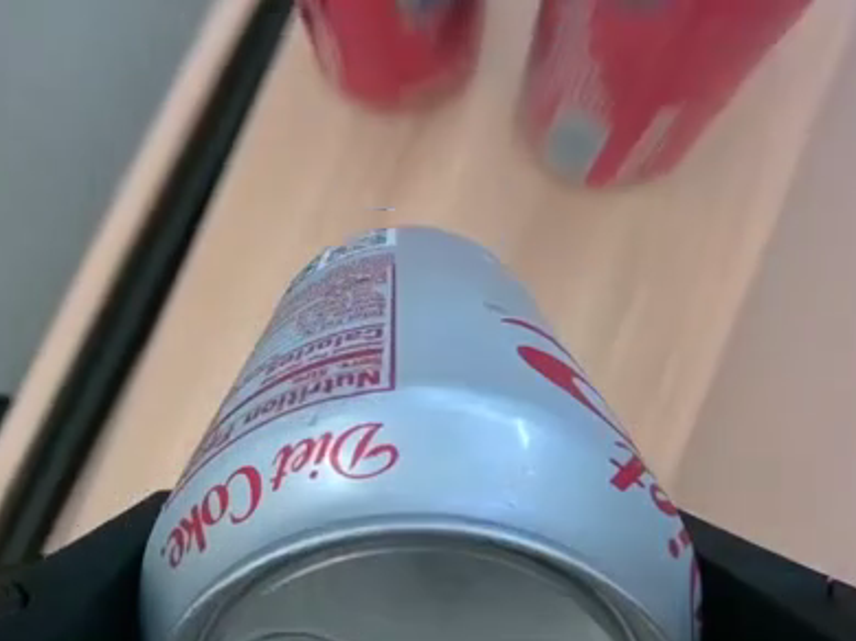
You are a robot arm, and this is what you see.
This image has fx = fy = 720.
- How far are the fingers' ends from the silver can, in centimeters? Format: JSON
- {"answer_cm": 4.6}
